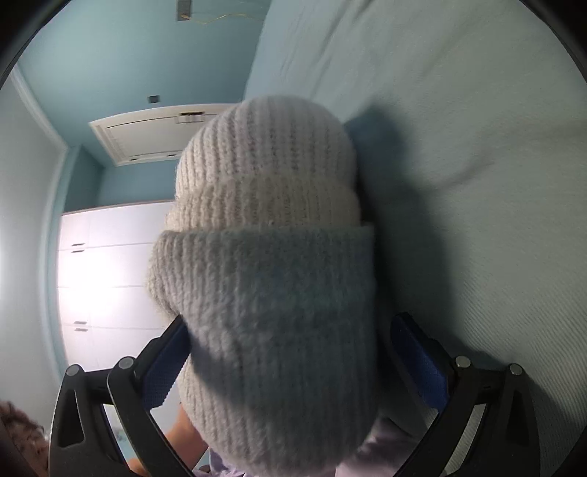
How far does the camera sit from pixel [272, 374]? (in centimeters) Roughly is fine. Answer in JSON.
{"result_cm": 8}
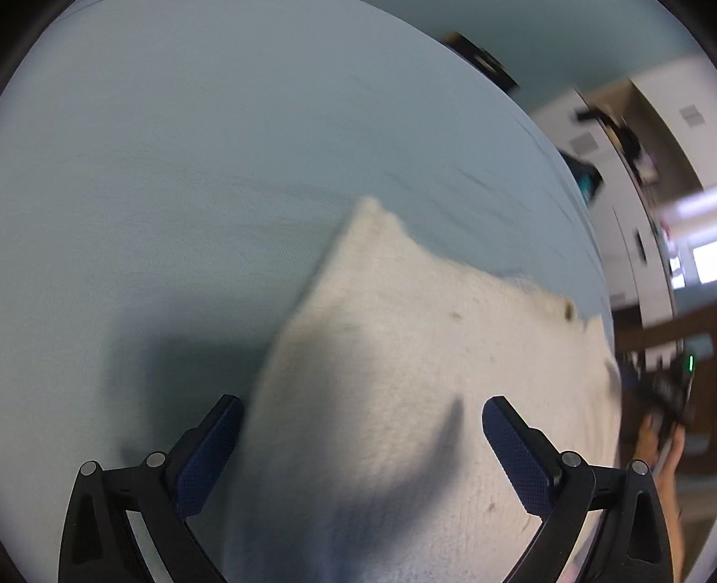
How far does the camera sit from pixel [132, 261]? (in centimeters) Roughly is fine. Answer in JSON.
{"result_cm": 7}
